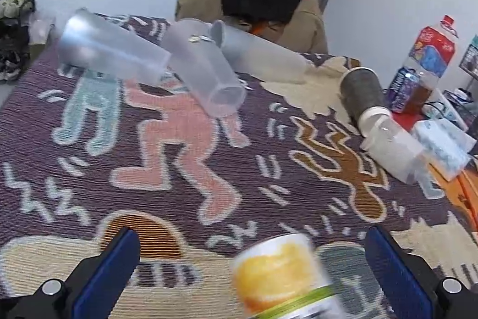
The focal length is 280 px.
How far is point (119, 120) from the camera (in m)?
0.300
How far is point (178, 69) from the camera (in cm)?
37.5
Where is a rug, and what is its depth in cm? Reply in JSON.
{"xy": [81, 155], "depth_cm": 24.2}
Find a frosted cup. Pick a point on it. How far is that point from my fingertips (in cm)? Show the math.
Where the fingertips would meet: at (250, 222), depth ≈ 13.1 cm
Frosted cup: at (199, 62), depth ≈ 35.3 cm
Forward = object depth - fingertip depth = 35.3 - 13.1 = 22.2 cm
Right of the fingertips ≈ -6.8 cm
Down from the fingertips ≈ -14.8 cm
Straight-line distance = √(forward² + right² + down²) = √(22.2² + (-6.8)² + (-14.8)²) = 27.5 cm
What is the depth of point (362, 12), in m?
1.418
